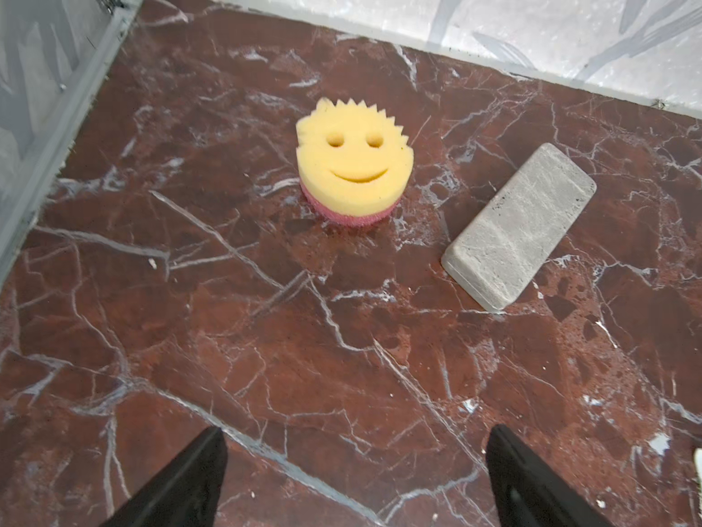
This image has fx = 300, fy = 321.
Query: If the robot exchanged the positions of the grey stone block at (518, 225) and the yellow smiley sponge, would the yellow smiley sponge appear on the right or left of the grey stone block at (518, 225)?
A: left
B: right
Result: B
Query: Suppose the grey stone block at (518, 225) and the yellow smiley sponge swapped positions. From the camera's view, which side of the yellow smiley sponge would the grey stone block at (518, 225) sit on, right or left?
A: right
B: left
Result: B
